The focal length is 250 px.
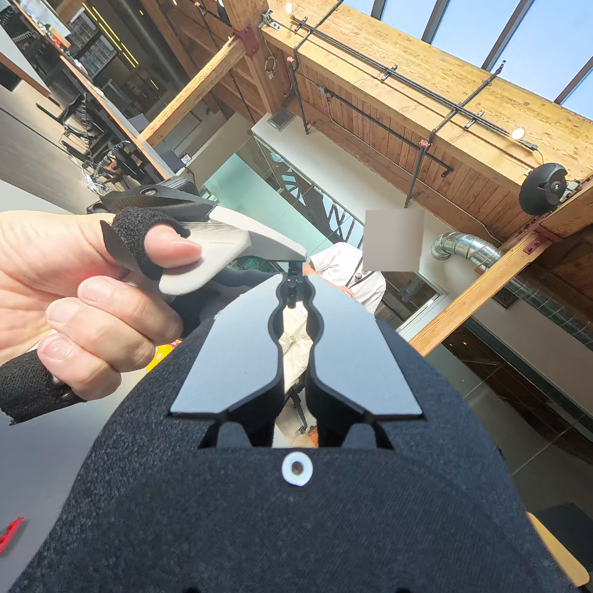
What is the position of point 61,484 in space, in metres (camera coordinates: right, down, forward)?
(-0.214, 0.171, 0.227)

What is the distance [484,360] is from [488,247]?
167.8cm

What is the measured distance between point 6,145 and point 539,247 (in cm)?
466.0

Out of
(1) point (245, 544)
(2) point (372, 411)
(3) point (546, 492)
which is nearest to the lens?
(1) point (245, 544)

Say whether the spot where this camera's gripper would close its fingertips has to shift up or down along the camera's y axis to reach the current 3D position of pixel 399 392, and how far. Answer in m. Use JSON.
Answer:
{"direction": "down", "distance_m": 0.037}

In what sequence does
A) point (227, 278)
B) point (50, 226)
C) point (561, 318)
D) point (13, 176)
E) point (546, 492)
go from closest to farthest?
point (50, 226), point (227, 278), point (13, 176), point (561, 318), point (546, 492)

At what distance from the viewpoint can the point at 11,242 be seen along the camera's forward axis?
109 millimetres

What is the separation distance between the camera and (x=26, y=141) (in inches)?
93.99

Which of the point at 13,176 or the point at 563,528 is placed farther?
the point at 13,176

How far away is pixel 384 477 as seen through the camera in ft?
0.16

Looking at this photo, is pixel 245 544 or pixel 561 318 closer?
pixel 245 544

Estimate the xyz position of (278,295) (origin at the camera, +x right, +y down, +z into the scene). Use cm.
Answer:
(-0.8, 0.0, 10.9)

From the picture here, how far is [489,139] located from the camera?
100.66 inches

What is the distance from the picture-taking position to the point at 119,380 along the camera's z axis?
131mm

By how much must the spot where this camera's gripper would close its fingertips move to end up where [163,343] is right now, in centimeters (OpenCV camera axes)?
(-7.8, 3.8, 0.3)

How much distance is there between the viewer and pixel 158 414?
0.204ft

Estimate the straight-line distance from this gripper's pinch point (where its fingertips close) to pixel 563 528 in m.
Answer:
2.20

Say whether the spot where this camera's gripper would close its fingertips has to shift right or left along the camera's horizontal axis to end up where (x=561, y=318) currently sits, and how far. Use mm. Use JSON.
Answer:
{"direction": "right", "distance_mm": 2599}

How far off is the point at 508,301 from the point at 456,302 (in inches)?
64.57

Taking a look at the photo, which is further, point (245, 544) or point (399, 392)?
point (399, 392)

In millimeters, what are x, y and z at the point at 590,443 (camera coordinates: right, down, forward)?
(3477, 1741, 2943)

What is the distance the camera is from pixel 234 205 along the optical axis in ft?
16.22

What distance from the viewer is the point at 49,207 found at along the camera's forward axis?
1.748 ft

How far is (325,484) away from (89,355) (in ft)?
0.41

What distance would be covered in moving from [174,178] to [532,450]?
4589 mm

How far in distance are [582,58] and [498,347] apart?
3.12 meters

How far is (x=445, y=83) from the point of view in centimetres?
282.0
